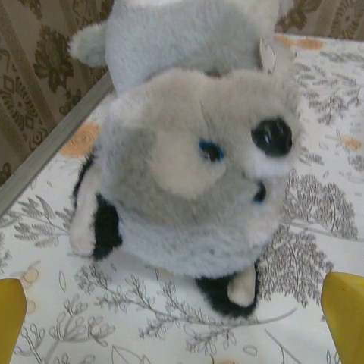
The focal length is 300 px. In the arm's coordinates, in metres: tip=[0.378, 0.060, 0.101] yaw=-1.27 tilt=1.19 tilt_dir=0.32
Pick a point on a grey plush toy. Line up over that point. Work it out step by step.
Grey plush toy: at (192, 174)
Spot straight below the gripper: (177, 353)
Gap right in the image ≈ 0.010 m
Gap up in the image ≈ 0.050 m
Image right, in the arm's axes = (cos(yaw), sin(yaw)) = (cos(-1.27), sin(-1.27)) = (0.296, -0.955)
Image up, in the arm's axes = (-sin(yaw), cos(yaw)) = (0.955, 0.296)
Move = gap right × image right + gap up × image up = 0.010 × (0.296, -0.955) + 0.050 × (0.955, 0.296) = (0.051, 0.005) m
Target = tip + move = (0.378, 0.060) + (0.051, 0.005) = (0.429, 0.065) m
Length of the move = √(0.051² + 0.005²) = 0.051 m
Lined up already (within 0.02 m)? 0.051 ≥ 0.02, so no
